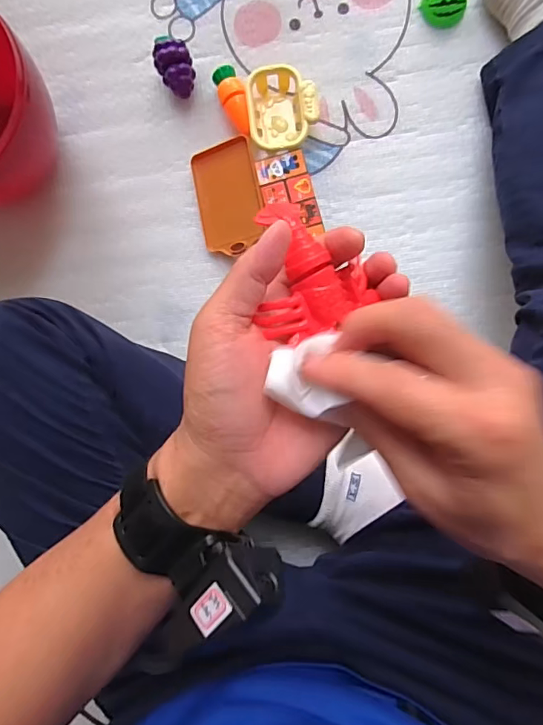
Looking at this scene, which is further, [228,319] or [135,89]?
[135,89]

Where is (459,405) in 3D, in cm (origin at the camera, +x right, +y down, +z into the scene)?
(7.5, 1.7, 19.2)

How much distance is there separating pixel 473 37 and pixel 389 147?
157 millimetres

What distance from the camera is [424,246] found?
55.0 cm

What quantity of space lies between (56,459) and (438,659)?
34.9 centimetres

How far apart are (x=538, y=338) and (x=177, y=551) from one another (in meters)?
0.324

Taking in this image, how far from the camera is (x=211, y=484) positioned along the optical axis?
0.795 feet

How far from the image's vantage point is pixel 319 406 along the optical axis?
23.0 centimetres

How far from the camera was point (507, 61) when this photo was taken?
1.633 feet

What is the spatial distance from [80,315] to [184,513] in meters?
0.262

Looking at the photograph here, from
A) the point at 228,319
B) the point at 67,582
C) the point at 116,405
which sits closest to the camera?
the point at 228,319

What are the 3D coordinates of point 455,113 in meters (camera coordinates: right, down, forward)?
(0.213, -0.289, 0.545)

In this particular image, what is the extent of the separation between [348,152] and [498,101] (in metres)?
0.164

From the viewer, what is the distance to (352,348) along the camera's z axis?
22.9 cm

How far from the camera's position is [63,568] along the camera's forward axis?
10.35 inches

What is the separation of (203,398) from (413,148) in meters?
0.458

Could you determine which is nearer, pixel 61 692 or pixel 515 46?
pixel 61 692

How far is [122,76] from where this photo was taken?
0.569 metres

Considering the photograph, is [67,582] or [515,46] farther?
[515,46]

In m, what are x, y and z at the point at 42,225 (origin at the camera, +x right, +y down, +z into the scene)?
(-0.276, -0.165, 0.570)

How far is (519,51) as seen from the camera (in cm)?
48.7

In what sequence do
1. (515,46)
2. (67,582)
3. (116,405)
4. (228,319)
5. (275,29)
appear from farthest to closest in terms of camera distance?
(275,29) > (515,46) > (116,405) > (67,582) > (228,319)

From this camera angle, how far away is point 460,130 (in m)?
0.544
